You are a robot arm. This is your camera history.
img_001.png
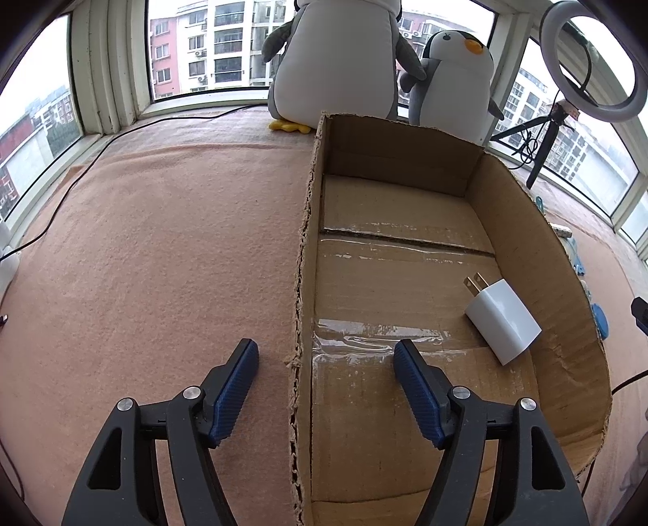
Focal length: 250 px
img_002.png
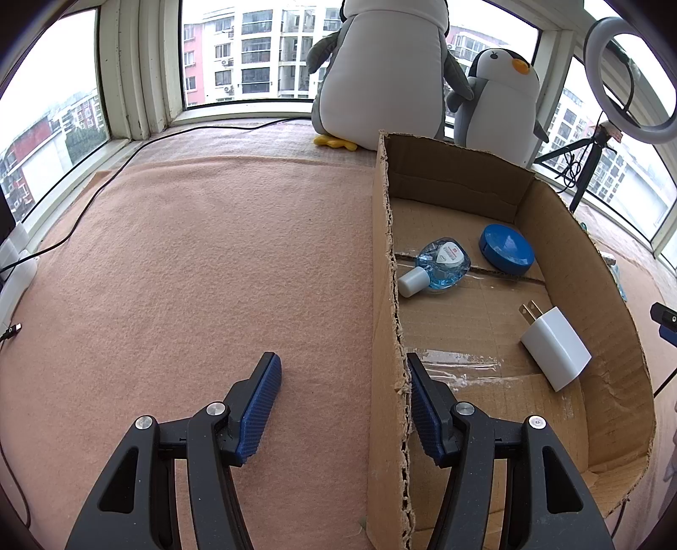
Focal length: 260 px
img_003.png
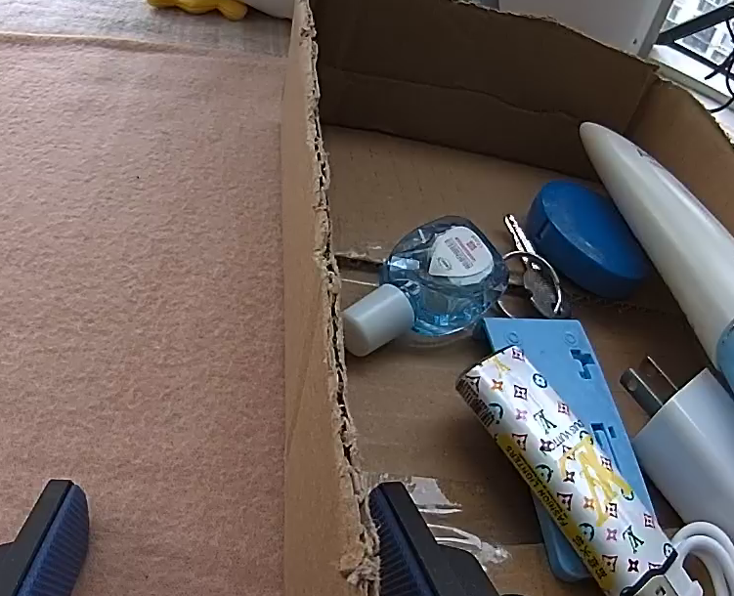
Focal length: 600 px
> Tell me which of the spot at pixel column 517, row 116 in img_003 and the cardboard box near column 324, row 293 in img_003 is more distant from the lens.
the spot at pixel column 517, row 116 in img_003
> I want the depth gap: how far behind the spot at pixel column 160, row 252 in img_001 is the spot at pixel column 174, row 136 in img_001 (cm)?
12.1cm
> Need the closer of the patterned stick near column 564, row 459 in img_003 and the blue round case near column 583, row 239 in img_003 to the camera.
the patterned stick
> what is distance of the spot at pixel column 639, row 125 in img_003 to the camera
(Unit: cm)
24.7cm
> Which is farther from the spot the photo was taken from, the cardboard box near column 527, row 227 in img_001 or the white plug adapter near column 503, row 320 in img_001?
the cardboard box
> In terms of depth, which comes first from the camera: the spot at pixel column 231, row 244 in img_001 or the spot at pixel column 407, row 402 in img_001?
the spot at pixel column 407, row 402 in img_001
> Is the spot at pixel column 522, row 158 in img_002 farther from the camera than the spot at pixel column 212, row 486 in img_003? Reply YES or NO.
YES
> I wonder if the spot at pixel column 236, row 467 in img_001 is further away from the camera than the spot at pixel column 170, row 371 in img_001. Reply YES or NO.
NO
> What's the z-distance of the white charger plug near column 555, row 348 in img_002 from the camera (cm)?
11.2cm
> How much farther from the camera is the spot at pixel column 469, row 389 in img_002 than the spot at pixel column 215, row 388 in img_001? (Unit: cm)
4.5cm
